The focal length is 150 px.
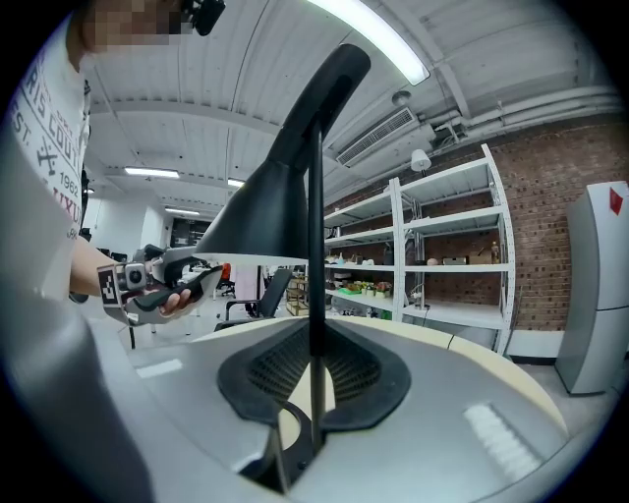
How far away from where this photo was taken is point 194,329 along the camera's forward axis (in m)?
1.59

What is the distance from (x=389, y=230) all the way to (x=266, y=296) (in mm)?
1350

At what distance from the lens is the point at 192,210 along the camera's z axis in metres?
3.85

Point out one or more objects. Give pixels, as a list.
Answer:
- thin black stem (316, 247)

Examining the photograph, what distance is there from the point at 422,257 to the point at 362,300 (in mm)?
901

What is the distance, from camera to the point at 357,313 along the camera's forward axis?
230.9 cm

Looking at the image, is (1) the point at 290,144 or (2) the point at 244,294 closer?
(1) the point at 290,144

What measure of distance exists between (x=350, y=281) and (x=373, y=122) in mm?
2524

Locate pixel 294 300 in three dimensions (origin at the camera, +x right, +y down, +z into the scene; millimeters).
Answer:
(-497, 1097, 3038)

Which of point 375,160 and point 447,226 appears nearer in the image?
point 447,226

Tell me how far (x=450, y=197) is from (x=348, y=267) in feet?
5.08

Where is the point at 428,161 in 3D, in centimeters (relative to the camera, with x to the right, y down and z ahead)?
(107.1, -84.7, 112.2)

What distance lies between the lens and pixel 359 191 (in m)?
2.72

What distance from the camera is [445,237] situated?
1.39 meters

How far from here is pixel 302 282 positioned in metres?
3.04

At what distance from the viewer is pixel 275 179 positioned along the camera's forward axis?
0.409 feet

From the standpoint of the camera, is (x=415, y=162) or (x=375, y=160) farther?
(x=375, y=160)

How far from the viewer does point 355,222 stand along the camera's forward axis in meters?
2.71
